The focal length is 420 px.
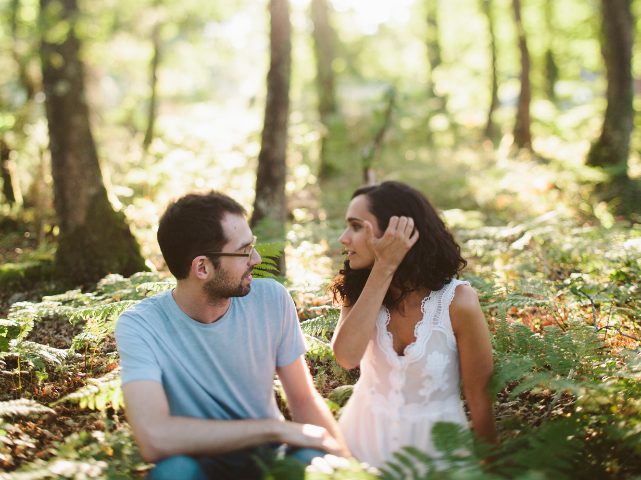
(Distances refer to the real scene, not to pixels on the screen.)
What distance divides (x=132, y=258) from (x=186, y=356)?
3881mm

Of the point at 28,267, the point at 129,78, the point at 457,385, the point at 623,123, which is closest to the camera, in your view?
the point at 457,385

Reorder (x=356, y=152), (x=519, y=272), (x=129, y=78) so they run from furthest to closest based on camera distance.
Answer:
1. (x=129, y=78)
2. (x=356, y=152)
3. (x=519, y=272)

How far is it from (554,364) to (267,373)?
1817 millimetres

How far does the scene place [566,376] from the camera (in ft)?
9.87

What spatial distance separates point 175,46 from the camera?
15.1 m

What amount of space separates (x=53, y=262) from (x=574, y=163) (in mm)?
10806

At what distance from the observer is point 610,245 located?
4692 mm

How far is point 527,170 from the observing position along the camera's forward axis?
10.3 meters

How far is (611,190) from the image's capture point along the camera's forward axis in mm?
8602

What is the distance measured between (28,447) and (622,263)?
17.6 ft

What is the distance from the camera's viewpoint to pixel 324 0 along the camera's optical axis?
13895mm

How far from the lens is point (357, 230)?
2573 millimetres

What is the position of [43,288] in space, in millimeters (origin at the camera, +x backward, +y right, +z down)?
(-5338, -3560, 628)

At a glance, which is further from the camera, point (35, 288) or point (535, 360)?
point (35, 288)

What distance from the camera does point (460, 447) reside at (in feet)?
6.08

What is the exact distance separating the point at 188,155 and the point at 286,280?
24.9ft

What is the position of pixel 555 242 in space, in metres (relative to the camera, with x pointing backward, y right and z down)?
(-5.03, 2.73, 0.03)

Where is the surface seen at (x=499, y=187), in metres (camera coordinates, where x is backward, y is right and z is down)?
(-8.87, 3.69, -1.08)

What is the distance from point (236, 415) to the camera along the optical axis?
2.32 meters

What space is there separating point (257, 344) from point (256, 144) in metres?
10.1

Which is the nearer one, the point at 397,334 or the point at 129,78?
the point at 397,334

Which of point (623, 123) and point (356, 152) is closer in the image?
point (623, 123)
